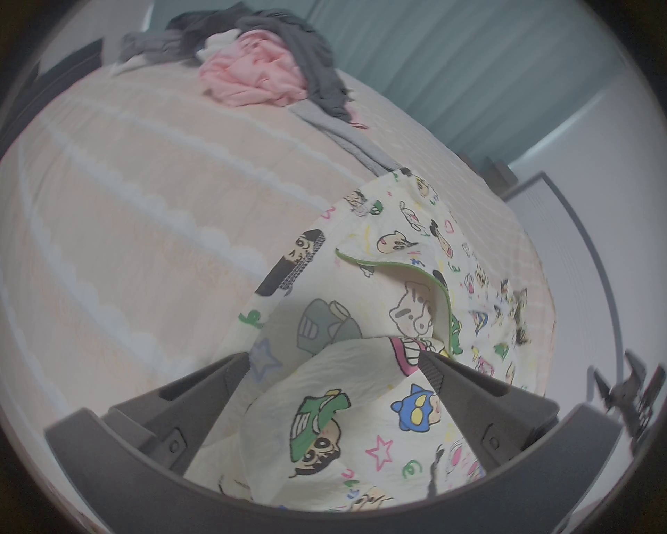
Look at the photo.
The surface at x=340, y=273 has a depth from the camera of 14.1 cm.
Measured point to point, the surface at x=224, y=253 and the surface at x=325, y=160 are 16.0 cm apart.
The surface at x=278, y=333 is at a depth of 10.3 cm.
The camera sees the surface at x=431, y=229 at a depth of 23.2 cm.
